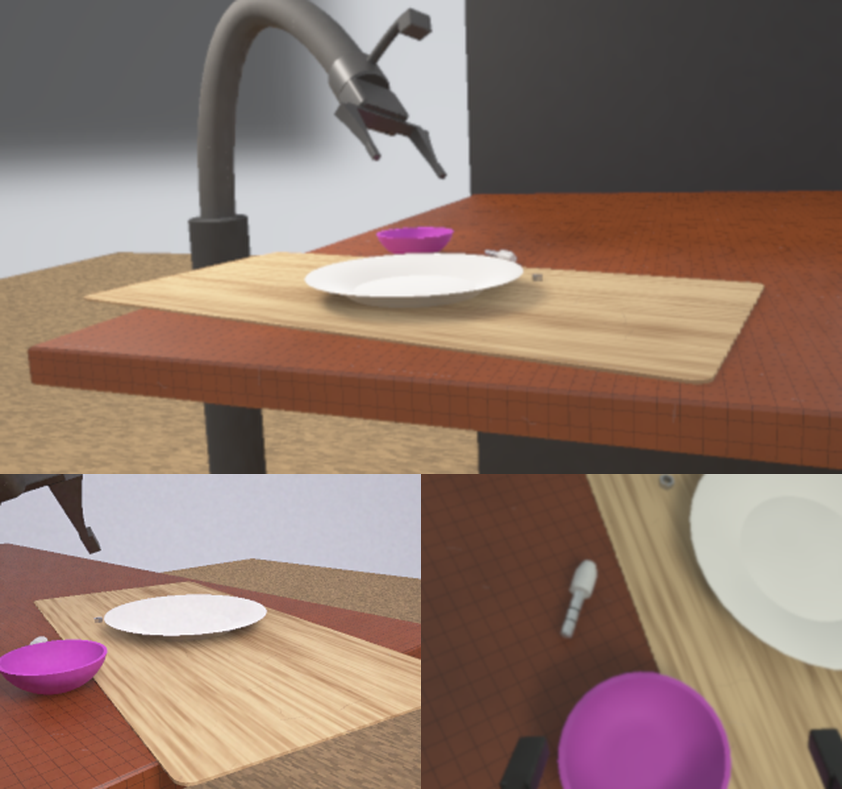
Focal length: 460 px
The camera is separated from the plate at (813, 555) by 0.323 m.
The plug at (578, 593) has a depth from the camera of 0.273 m.
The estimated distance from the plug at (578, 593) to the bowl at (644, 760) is 0.103 m.
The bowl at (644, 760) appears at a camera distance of 0.241 m.
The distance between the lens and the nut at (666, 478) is 0.330 m.
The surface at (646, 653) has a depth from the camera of 0.275 m.
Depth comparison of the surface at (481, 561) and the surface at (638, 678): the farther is the surface at (481, 561).
